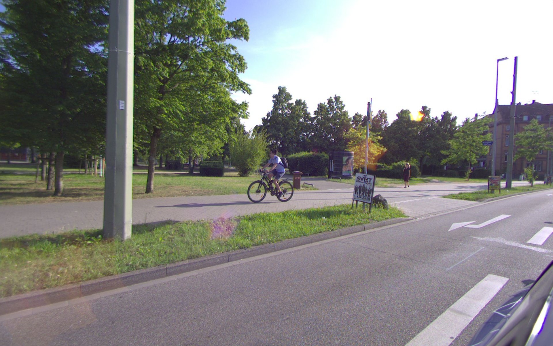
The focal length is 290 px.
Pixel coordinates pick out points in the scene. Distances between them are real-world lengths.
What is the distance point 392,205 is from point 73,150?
10943 millimetres

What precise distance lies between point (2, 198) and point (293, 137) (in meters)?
44.0

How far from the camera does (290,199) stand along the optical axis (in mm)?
10563

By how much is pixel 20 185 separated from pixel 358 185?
14346mm

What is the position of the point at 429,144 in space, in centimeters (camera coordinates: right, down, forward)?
(2859, -448, 5220)

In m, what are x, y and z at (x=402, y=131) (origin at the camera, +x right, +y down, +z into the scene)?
(24.97, -7.10, 54.94)

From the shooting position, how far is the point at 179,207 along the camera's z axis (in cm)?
810

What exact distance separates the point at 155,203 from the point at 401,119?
5551 cm

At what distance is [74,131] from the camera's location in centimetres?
897

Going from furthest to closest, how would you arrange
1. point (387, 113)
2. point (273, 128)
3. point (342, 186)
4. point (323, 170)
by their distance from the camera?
1. point (387, 113)
2. point (273, 128)
3. point (323, 170)
4. point (342, 186)

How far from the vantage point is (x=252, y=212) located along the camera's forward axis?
7.65 metres

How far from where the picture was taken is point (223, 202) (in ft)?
30.6

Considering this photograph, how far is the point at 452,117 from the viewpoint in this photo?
181 ft

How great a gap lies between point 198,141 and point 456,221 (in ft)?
37.0

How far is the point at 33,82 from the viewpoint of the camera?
7919mm

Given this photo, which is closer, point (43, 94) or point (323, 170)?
point (43, 94)

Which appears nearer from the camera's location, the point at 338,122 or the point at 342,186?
the point at 342,186

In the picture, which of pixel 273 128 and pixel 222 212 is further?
pixel 273 128

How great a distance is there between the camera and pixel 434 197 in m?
14.1

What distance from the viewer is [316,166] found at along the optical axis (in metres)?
33.4

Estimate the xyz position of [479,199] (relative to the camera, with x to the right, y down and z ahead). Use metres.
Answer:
(10.91, 1.53, 15.13)

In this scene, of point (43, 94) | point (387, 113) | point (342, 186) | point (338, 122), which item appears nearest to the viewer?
point (43, 94)

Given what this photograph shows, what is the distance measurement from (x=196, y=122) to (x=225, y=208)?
6.11m
